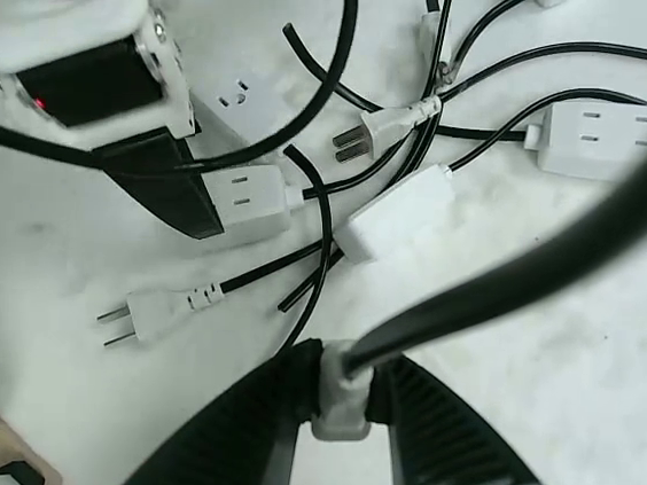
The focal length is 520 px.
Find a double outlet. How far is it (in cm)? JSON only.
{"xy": [594, 135], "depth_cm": 22.2}
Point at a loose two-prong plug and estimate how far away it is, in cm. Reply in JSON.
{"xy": [135, 317], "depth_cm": 22.0}
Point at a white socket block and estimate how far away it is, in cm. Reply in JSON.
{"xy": [395, 211], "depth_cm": 20.5}
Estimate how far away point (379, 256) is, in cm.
20.4
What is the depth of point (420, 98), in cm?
25.4
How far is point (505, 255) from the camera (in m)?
0.229
